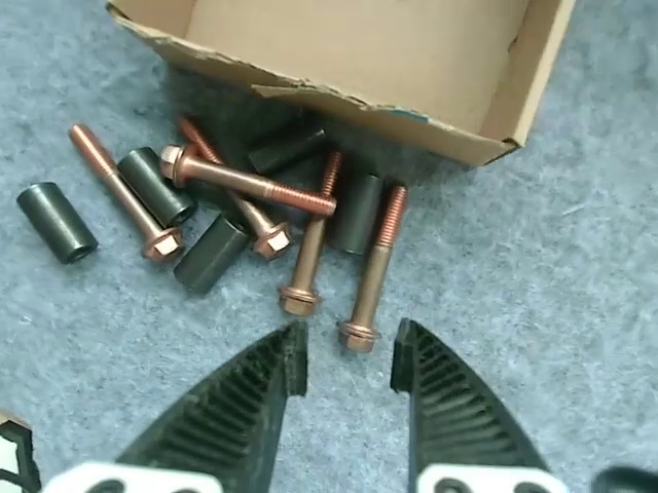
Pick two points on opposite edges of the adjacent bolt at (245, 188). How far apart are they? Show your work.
Actual size ≈ 7.3 cm
Edges: (161, 161), (327, 216)
Size in pixels = sqrt((327 - 161)^2 + (216 - 161)^2) = 175 px
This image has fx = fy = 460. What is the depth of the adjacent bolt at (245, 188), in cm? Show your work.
Depth = focal length * actual size / size in pixels = 460 * 7.3 / 175 = 19.2 cm
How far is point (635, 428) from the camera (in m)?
0.212
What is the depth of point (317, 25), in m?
0.210
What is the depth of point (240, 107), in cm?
21.5
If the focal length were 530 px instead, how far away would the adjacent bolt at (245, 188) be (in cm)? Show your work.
Depth = focal length * actual size / size in pixels = 530 * 7.3 / 175 = 22.1 cm
